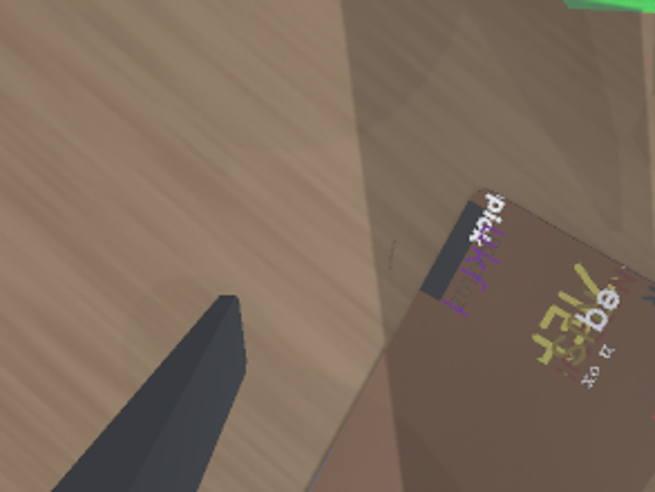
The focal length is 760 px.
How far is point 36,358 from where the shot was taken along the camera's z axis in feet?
0.586

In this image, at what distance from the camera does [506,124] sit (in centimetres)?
13.2

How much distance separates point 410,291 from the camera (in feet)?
0.480

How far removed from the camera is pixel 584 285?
13.3 cm

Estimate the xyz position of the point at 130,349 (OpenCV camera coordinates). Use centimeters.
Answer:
(-3.9, 2.0, 17.0)

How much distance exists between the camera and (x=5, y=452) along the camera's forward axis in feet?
0.615

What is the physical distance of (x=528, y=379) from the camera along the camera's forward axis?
0.142 metres

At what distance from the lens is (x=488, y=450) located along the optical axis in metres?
0.148

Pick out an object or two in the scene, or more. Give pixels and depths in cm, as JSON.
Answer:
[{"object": "card", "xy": [499, 437], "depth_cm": 14.6}]

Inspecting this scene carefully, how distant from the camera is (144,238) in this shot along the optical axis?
0.163 metres

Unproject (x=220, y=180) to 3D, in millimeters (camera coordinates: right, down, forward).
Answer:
(-20, -13, 154)
